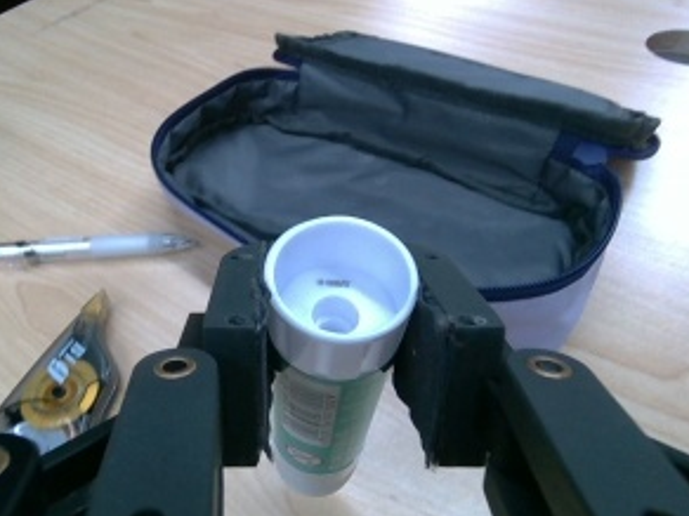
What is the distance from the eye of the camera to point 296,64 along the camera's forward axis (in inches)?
12.18

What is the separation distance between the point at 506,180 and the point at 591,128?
0.046 m

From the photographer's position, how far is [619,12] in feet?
1.348

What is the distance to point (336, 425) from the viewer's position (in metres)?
0.106

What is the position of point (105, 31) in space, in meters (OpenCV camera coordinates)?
(-0.211, -0.200, 0.428)

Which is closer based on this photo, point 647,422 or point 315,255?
point 315,255

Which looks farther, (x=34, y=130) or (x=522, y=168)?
(x=34, y=130)

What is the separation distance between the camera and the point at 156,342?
8.85 inches

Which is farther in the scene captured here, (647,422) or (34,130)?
(34,130)

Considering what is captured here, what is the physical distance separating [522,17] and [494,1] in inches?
1.37

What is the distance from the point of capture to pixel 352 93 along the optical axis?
294 mm

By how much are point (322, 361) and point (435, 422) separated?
0.020 m

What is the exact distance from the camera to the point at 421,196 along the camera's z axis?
27.1 centimetres

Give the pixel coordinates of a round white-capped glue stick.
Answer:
(333,326)

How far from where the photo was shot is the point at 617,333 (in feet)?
0.743

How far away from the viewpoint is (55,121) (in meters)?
0.341

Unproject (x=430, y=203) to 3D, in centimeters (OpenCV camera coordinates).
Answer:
(4.3, -2.8, 26.7)

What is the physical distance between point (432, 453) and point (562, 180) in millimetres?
202
